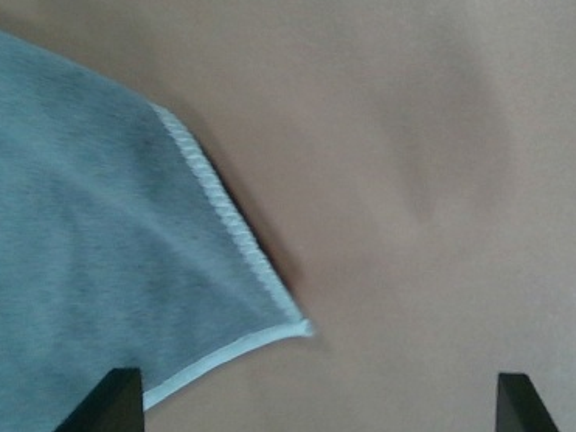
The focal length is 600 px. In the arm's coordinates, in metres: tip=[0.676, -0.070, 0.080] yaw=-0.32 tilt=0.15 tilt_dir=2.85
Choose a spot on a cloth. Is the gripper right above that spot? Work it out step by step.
Cloth: at (38, 255)
Where the gripper would land: (366, 289)
Error right in the image ≈ -0.142 m
Error up in the image ≈ 0.012 m
Image right, in the arm's axes = (cos(yaw), sin(yaw)) = (cos(-0.32), sin(-0.32)) = (0.949, -0.315)
Image up, in the arm's axes = (-sin(yaw), cos(yaw)) = (0.315, 0.949)
Move = error right × image right + error up × image up = -0.142 × (0.949, -0.315) + 0.012 × (0.315, 0.949) = (-0.131, 0.056) m
Goal = tip + move = (0.676, -0.070) + (-0.131, 0.056) = (0.545, -0.014) m
Length of the move = √((-0.131)² + 0.056²) = 0.142 m
Lined up (within 0.02 m)? 0.142 ≥ 0.02, so no
